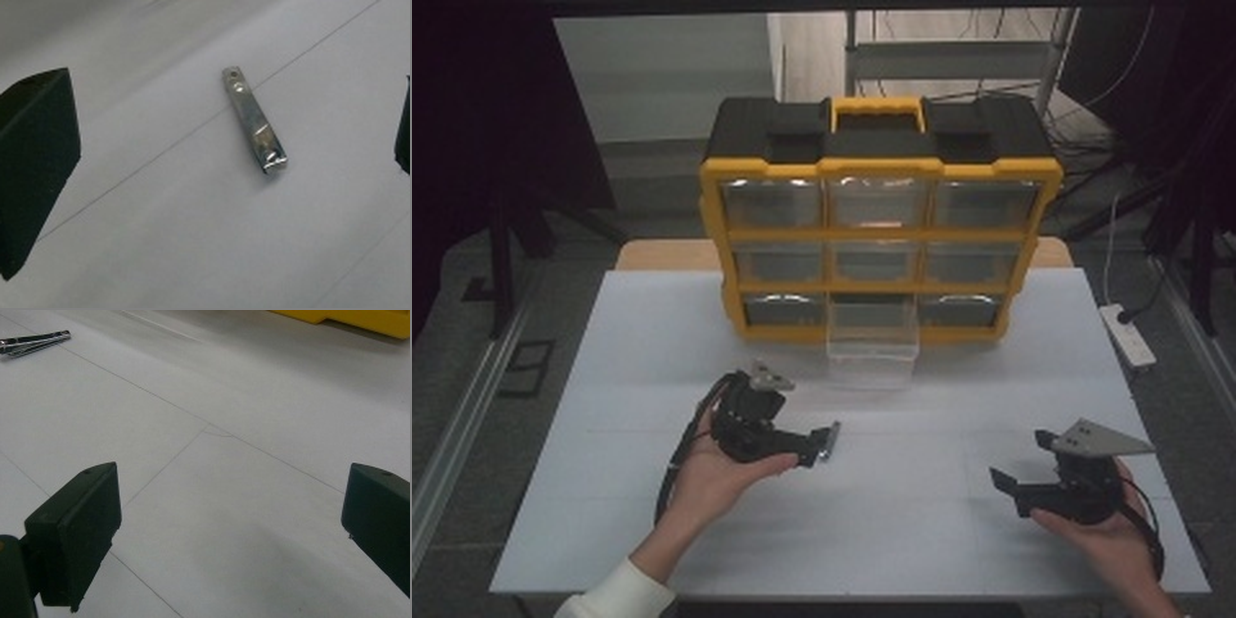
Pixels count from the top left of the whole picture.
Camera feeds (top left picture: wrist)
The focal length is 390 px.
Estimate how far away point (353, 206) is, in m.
0.181
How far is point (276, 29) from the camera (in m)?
0.213
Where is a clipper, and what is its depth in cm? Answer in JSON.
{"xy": [255, 122], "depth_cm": 18.6}
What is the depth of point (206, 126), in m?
0.188
